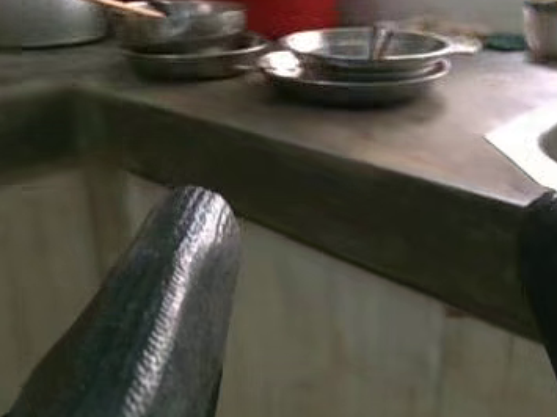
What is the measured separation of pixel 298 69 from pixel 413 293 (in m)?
0.22

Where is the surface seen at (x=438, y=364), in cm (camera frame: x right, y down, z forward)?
(11.2, 10.9, 45.0)

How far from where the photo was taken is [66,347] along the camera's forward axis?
6.6cm

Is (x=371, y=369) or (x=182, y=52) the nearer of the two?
(x=371, y=369)

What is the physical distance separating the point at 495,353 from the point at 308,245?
15.5cm

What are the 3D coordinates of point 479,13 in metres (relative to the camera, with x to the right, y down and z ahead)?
(0.293, -0.285, 0.894)

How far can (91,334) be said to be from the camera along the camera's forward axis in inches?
2.61

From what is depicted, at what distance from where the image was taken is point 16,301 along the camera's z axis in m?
0.66

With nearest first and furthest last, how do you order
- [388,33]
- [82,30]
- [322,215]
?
[322,215] < [388,33] < [82,30]

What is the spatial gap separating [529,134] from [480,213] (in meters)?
0.14

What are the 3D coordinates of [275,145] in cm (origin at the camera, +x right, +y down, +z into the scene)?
(-0.2, -4.7, 46.8)

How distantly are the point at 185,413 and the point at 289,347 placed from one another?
0.51 meters

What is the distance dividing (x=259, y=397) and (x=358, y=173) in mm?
295

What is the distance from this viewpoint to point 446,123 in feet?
1.63

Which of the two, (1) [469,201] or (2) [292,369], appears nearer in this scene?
(1) [469,201]

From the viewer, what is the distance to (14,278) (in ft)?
2.15

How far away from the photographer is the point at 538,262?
0.09m

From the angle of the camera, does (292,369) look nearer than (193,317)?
No

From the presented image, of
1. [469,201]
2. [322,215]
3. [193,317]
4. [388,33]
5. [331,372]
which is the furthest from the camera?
[388,33]

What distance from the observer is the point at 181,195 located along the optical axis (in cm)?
9.5

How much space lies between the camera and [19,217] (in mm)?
641

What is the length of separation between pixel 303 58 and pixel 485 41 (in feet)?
1.31

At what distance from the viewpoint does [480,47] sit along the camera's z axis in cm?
80.6
